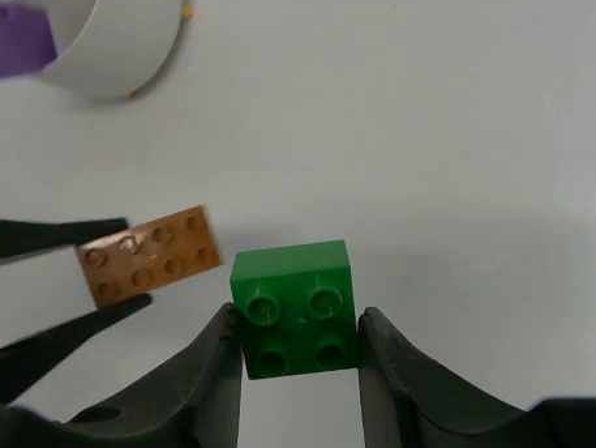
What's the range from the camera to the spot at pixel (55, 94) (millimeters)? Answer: 514
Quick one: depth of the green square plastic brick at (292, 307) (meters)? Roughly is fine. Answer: 0.13
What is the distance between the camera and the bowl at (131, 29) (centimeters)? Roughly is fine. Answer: 38
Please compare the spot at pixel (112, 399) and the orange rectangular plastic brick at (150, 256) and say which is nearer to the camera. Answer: spot at pixel (112, 399)
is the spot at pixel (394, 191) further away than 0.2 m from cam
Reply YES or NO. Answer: YES.
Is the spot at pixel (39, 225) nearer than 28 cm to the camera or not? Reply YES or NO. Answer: YES.
